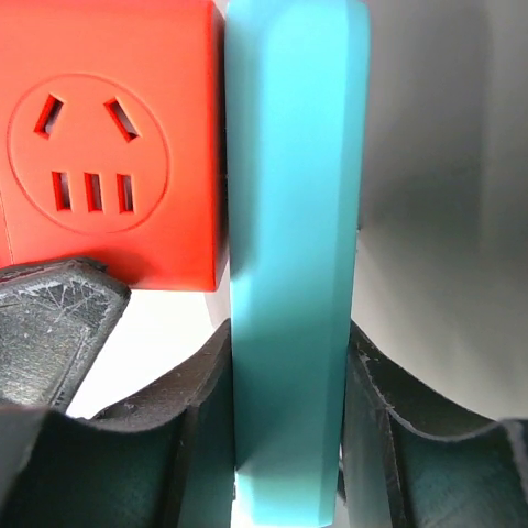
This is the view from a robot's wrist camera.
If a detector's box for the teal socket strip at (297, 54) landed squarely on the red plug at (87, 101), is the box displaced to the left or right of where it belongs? left
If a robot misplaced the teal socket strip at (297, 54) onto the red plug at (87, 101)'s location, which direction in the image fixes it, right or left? right
